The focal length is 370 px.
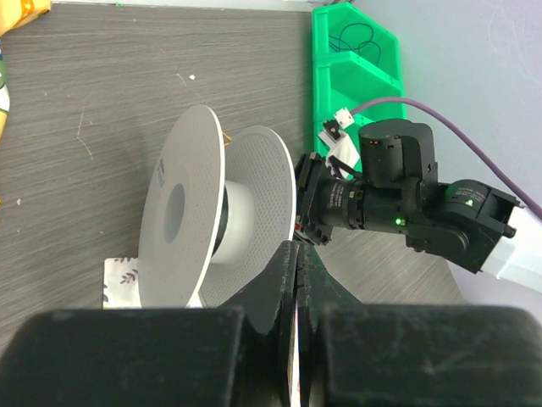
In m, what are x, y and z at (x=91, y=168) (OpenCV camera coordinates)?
(-0.192, -0.038, 0.408)

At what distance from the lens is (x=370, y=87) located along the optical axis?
0.67m

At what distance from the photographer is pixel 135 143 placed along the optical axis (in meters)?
0.44

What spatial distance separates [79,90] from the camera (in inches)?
16.66

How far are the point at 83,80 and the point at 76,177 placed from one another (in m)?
0.12

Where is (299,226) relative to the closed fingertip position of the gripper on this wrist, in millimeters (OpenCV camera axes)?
(22, 7, 262)

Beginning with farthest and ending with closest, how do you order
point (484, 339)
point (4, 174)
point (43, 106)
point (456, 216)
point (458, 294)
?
point (458, 294)
point (43, 106)
point (4, 174)
point (456, 216)
point (484, 339)

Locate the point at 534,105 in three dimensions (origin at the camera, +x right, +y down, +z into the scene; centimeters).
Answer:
(44.7, -16.6, 58.1)

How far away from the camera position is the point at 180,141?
342 millimetres

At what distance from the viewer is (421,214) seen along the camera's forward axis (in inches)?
13.19

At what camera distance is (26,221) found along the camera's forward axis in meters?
0.36

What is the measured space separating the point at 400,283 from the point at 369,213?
325 millimetres

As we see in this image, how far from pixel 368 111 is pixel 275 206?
0.48 m

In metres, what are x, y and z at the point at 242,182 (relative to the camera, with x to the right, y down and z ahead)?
(-0.027, -0.021, 0.369)

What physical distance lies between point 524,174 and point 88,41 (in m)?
0.71

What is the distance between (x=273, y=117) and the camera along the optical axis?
577 mm

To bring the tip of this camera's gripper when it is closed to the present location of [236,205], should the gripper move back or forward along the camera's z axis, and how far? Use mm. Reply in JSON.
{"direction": "forward", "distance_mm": 184}

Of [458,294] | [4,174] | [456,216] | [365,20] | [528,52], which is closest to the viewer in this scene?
[456,216]

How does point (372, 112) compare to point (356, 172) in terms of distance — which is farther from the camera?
point (372, 112)

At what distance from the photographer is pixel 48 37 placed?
42.1 centimetres

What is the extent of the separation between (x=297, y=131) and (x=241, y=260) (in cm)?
31.8

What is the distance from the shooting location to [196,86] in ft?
1.69

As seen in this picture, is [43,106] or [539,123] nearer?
[43,106]

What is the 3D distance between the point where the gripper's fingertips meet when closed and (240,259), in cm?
20.0

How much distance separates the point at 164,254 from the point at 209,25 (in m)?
0.39

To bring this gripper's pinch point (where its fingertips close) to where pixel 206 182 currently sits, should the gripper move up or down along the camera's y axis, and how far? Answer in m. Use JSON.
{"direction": "up", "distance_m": 0.034}

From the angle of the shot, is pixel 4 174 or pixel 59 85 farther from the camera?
pixel 59 85
